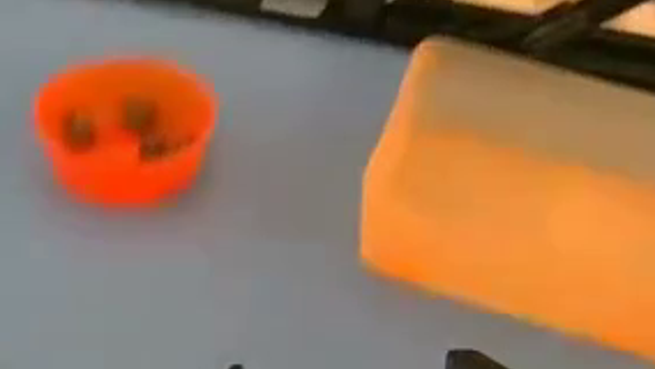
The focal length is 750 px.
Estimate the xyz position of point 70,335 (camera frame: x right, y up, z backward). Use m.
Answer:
(-0.144, -0.084, -0.400)

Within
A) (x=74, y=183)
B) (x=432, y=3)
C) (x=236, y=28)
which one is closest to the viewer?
(x=74, y=183)

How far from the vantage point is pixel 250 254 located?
464 millimetres

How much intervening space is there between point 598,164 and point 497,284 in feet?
0.57

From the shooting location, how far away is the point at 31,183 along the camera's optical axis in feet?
1.58

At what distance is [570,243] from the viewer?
51.2cm

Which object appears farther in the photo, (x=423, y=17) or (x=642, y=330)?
(x=423, y=17)

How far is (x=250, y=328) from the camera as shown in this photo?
423 millimetres

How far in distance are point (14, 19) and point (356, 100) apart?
29.4cm

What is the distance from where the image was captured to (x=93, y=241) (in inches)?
17.85

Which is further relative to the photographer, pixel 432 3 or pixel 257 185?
pixel 432 3

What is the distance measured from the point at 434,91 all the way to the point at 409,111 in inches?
2.29

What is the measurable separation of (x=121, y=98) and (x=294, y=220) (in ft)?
0.52

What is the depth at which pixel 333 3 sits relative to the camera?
66.0 cm

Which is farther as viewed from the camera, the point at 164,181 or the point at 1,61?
the point at 1,61

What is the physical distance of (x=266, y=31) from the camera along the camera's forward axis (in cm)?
65.7

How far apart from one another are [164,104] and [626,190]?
0.34 m

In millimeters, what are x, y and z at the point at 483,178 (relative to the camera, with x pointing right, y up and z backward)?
(110, 3, -549)

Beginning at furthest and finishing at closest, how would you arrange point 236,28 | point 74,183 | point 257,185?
point 236,28 → point 257,185 → point 74,183

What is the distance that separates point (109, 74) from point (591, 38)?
413 mm

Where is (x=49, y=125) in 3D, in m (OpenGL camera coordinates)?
(-0.183, 0.039, -0.480)

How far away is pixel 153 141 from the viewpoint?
528 mm

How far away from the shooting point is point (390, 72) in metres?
0.64
